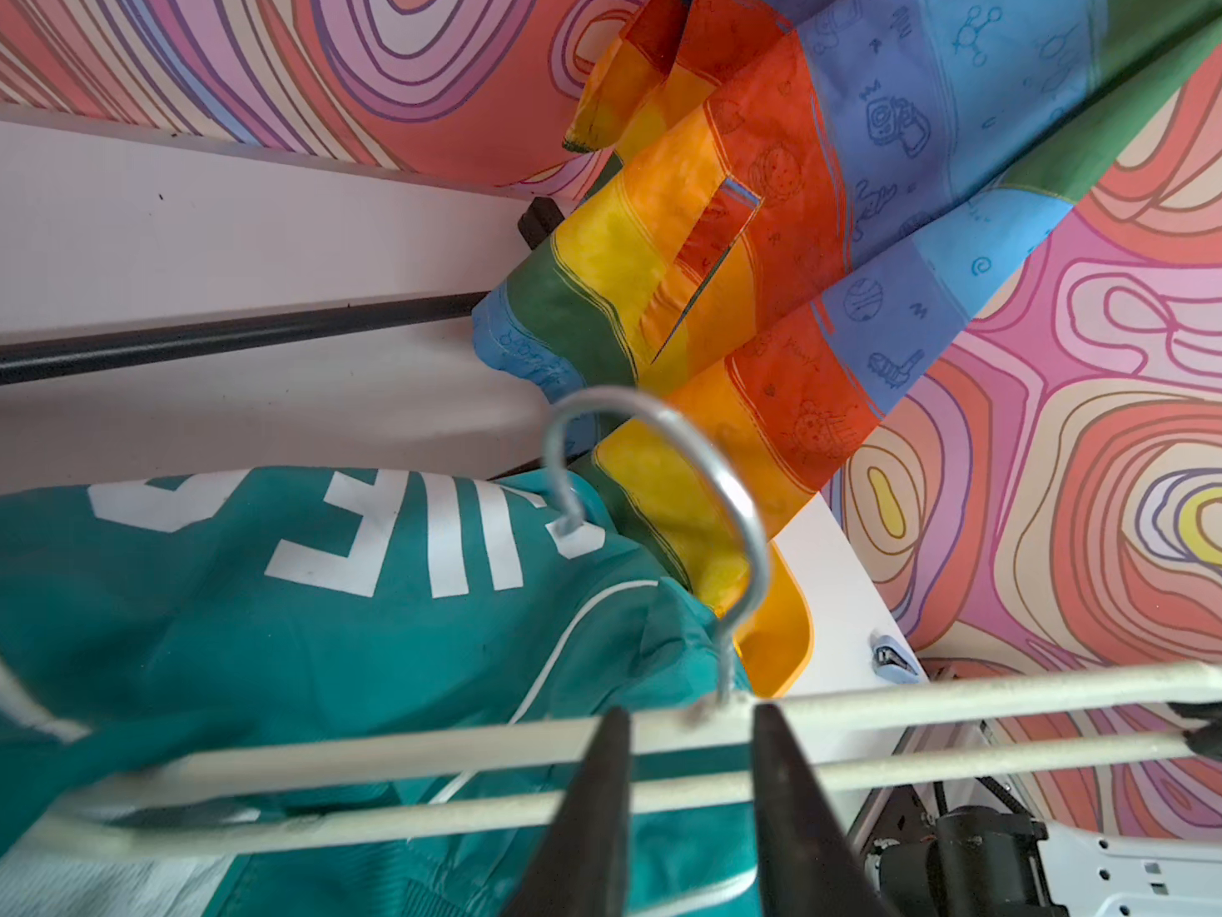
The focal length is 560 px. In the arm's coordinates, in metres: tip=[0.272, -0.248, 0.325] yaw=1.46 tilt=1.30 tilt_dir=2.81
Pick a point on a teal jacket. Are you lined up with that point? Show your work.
Teal jacket: pixel (117, 626)
Going straight down, the gripper lands at: (476, 825)
Offset right in the picture ≈ -0.096 m
Offset up in the picture ≈ 0.038 m
Picture right, in the arm's axes = (cos(yaw), sin(yaw)) = (cos(1.46), sin(1.46)) = (0.111, 0.994)
Picture up, in the arm's axes = (-sin(yaw), cos(yaw)) = (-0.994, 0.111)
Move = offset right × picture right + offset up × picture up = -0.096 × (0.111, 0.994) + 0.038 × (-0.994, 0.111) = (-0.048, -0.091) m
Goal = tip + move = (0.272, -0.248) + (-0.048, -0.091) = (0.224, -0.339) m
Distance to move = √((-0.048)² + (-0.091)²) = 0.103 m
Lined up (within 0.02 m)? 0.103 ≥ 0.02, so no
